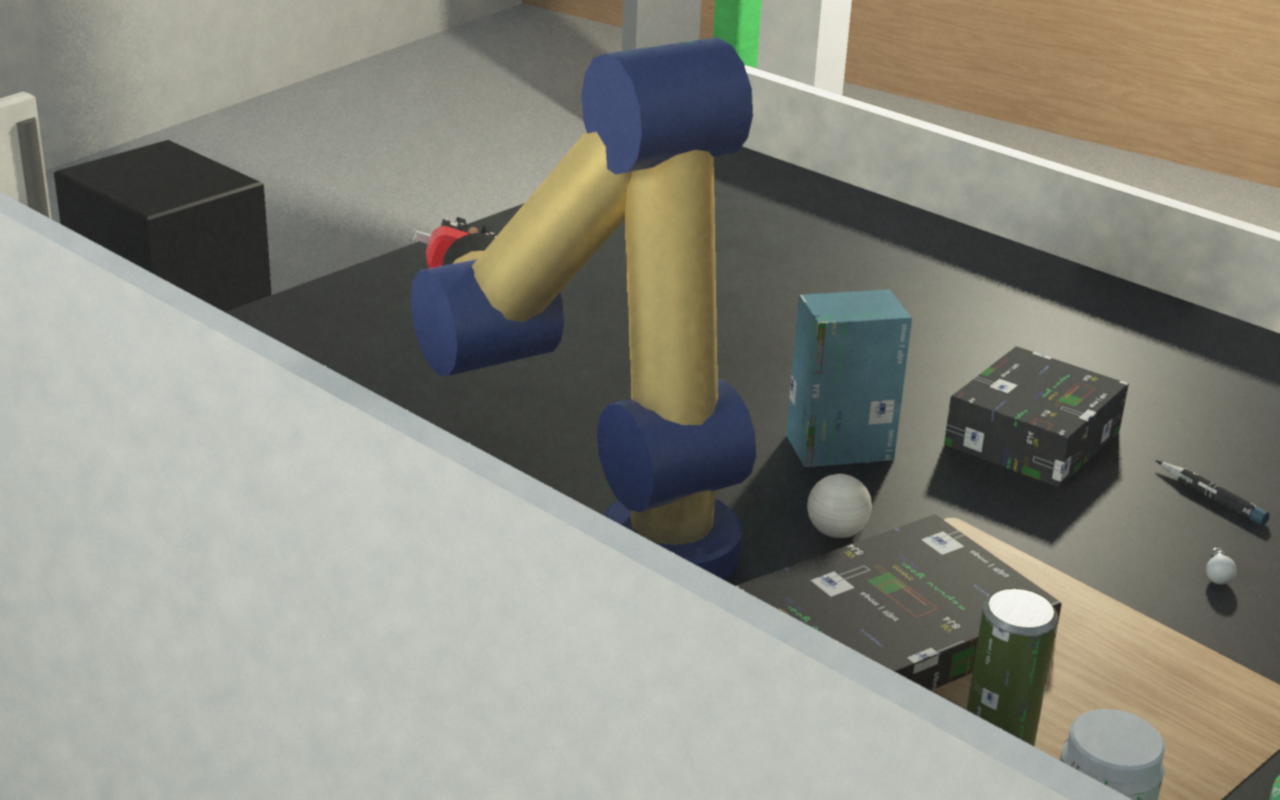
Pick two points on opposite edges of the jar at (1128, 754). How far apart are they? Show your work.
Physical span ≈ 6.5 cm
Edges: (1071, 724), (1163, 773)
Span in pixels = sqrt((1163 - 1071)^2 + (773 - 724)^2) = 104 px
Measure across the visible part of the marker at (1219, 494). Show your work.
Physical span ≈ 12.5 cm
Edges: (1155, 460), (1267, 520)
Span in pixels = sqrt((1267 - 1155)^2 + (520 - 460)^2) = 127 px
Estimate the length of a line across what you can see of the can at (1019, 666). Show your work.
Physical span ≈ 5.1 cm
Edges: (975, 658), (1047, 672)
Span in pixels = sqrt((1047 - 975)^2 + (672 - 658)^2) = 73 px
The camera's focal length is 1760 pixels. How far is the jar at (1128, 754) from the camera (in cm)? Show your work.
Depth = focal length * physical span / span in pixels = 1760 * 6.5 / 104 = 110.0 cm
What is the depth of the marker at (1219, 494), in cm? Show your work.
Depth = focal length * physical span / span in pixels = 1760 * 12.5 / 127 = 173.2 cm
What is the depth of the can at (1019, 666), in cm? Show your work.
Depth = focal length * physical span / span in pixels = 1760 * 5.1 / 73 = 123.0 cm
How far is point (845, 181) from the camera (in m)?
2.322
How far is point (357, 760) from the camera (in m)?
1.202
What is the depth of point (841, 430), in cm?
166.5
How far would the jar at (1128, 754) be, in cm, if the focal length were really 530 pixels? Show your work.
Depth = focal length * physical span / span in pixels = 530 * 6.5 / 104 = 33.1 cm
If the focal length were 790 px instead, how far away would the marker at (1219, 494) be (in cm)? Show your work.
Depth = focal length * physical span / span in pixels = 790 * 12.5 / 127 = 77.8 cm
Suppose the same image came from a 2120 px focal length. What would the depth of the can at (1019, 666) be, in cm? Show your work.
Depth = focal length * physical span / span in pixels = 2120 * 5.1 / 73 = 148.1 cm
